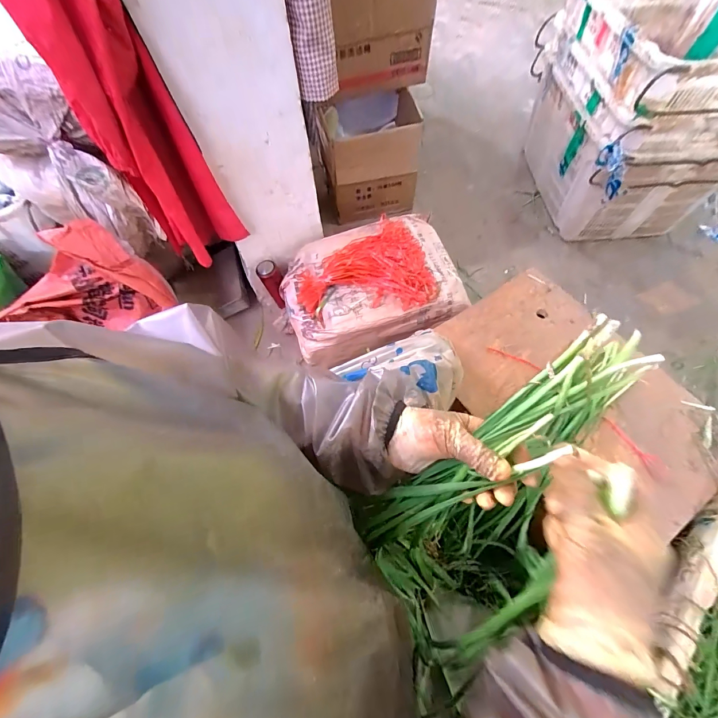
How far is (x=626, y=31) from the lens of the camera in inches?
33.22

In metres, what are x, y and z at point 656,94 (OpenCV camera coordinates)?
(0.710, -0.631, 0.816)

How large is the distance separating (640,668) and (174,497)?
0.267 meters

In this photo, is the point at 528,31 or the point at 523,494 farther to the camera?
the point at 528,31

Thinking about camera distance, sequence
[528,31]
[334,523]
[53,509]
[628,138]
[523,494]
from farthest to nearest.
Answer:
[528,31], [628,138], [523,494], [334,523], [53,509]

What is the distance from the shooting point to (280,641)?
0.208m

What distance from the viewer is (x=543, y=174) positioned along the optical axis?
133.7cm

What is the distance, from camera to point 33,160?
78.9cm

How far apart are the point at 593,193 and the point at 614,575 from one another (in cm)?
125.0

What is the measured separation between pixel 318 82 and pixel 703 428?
3.336 feet

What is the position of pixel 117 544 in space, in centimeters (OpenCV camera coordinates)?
(-11.3, 8.7, 16.2)

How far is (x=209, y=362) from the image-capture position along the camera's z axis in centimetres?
29.2

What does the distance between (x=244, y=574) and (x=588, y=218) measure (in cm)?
143.1

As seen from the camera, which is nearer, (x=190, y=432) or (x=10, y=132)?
(x=190, y=432)

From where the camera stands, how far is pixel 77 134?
0.733 meters

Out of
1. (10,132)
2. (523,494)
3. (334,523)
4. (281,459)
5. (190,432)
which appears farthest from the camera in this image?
(10,132)

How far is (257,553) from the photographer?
0.740 ft

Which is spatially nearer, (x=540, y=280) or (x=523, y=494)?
(x=523, y=494)

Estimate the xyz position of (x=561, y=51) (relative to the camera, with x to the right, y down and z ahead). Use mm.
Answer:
(683, -1036, 1155)

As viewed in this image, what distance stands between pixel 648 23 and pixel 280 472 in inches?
74.41

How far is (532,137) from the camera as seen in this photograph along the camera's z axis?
140.7 centimetres

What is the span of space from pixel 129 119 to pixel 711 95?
1.267 m

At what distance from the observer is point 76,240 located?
77.3 centimetres
